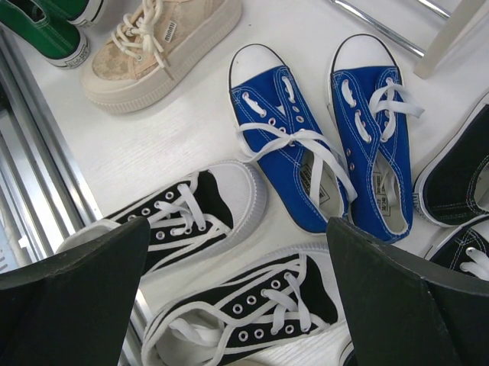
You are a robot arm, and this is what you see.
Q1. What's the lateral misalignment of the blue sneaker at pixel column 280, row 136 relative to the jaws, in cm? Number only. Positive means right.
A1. 4.2

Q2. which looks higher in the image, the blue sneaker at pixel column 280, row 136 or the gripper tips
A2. the blue sneaker at pixel column 280, row 136

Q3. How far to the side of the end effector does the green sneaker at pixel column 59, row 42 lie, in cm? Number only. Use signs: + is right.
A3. -25.3

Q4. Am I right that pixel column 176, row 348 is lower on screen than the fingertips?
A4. yes

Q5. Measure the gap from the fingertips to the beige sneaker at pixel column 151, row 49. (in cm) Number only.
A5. 29.1

